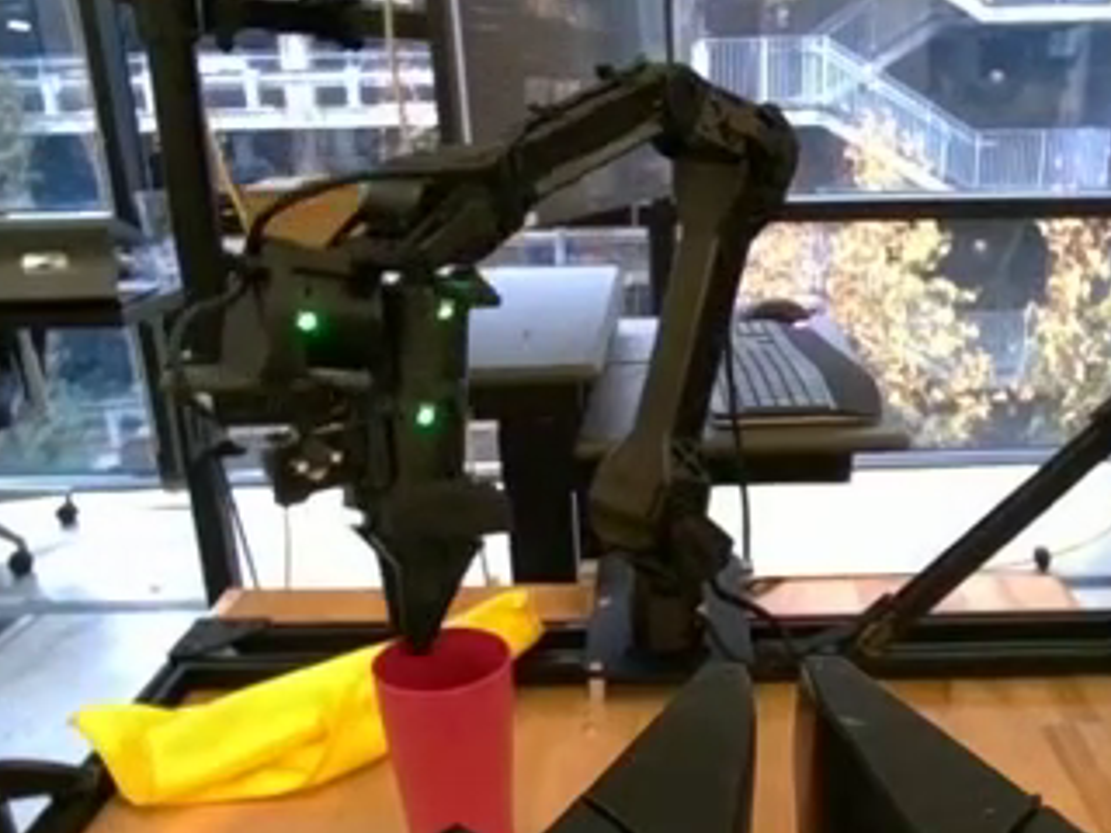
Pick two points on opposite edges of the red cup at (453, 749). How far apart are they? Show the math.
Physical size ~ 6.3 cm
Edge pixels: (395, 762), (510, 737)
Size in pixels = sqrt((510 - 395)**2 + (762 - 737)**2) = 118 px
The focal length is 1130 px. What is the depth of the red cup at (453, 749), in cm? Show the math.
Depth = focal length * physical size / size in pixels = 1130 * 6.3 / 118 = 60.3 cm
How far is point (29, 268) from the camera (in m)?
1.946
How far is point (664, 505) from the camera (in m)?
0.785
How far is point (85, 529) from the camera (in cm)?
363.4
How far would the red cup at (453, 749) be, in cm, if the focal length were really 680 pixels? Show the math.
Depth = focal length * physical size / size in pixels = 680 * 6.3 / 118 = 36.3 cm
